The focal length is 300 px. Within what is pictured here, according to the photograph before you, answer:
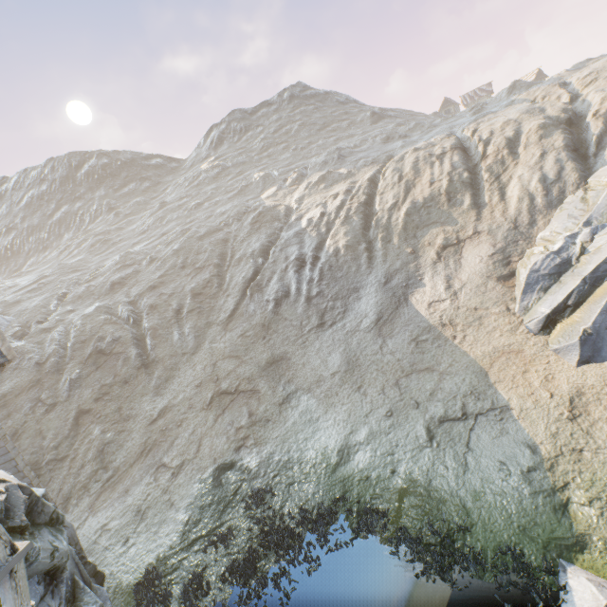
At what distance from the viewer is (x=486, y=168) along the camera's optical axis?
2503 cm

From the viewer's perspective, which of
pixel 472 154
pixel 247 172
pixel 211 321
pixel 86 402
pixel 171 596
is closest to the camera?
pixel 171 596

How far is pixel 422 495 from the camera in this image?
10570 mm

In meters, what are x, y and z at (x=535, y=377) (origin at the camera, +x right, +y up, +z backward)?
(9.46, -3.04, -12.38)

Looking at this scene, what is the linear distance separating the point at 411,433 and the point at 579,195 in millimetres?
17562

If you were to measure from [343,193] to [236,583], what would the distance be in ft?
115

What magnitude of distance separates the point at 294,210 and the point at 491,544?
37761 mm

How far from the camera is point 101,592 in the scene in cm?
1024

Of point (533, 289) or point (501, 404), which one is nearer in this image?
point (501, 404)

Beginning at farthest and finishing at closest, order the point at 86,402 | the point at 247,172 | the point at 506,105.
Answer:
1. the point at 247,172
2. the point at 506,105
3. the point at 86,402

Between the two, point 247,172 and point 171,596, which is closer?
point 171,596

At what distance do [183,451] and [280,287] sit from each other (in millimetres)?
13941

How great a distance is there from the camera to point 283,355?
20984mm

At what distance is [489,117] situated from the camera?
34188 millimetres

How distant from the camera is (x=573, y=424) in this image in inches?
409

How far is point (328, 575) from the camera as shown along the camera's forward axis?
9.52 m

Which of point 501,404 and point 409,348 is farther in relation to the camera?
point 409,348

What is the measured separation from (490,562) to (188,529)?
11190 millimetres

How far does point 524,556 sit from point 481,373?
705cm

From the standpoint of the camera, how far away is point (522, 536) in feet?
27.8

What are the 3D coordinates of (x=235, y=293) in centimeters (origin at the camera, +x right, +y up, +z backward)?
(-633, 93, -2834)

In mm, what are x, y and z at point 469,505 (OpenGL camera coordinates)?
(5295, -6449, -9711)

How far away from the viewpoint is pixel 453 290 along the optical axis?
1886 centimetres
